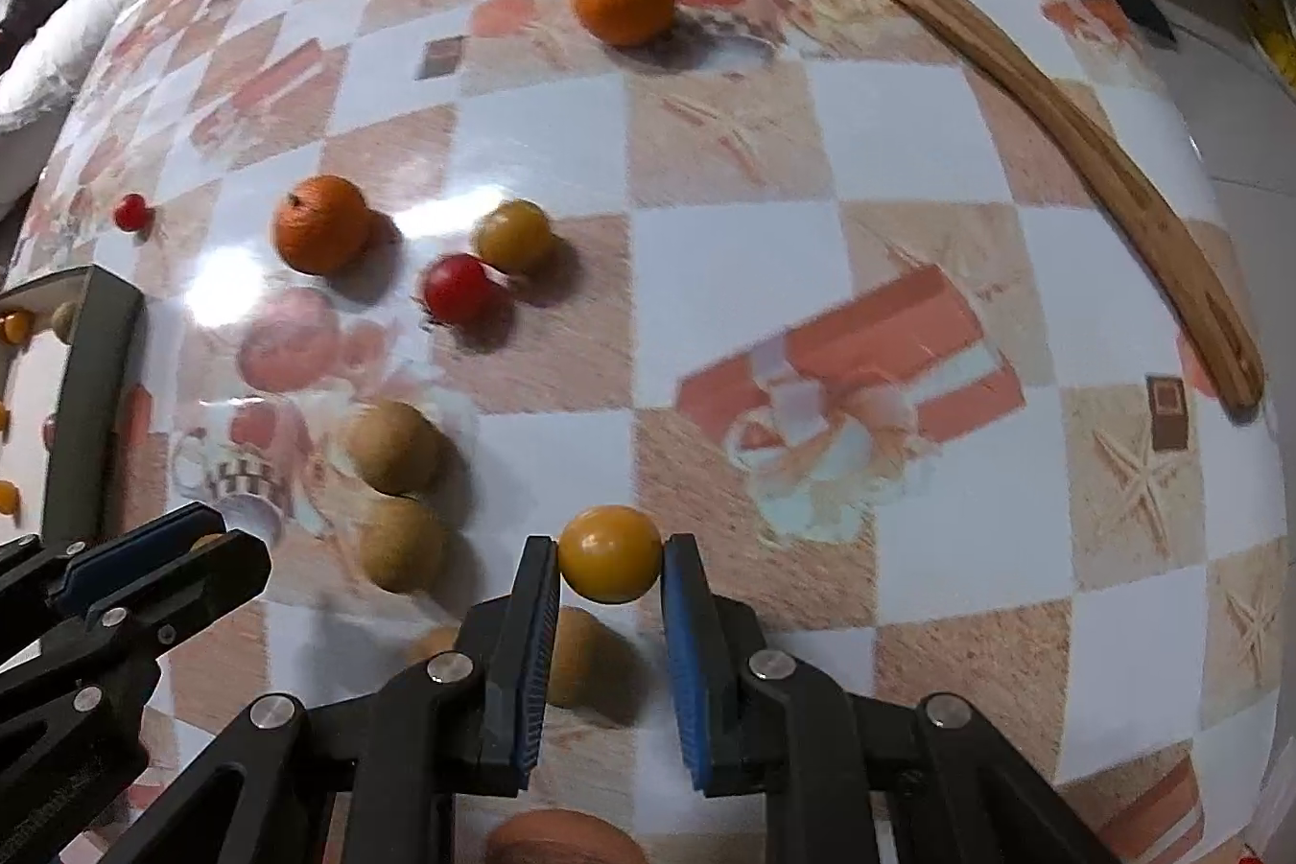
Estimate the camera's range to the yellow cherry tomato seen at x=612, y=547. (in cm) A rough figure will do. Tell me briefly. Close to 11 cm.
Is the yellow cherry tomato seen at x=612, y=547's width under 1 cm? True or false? False.
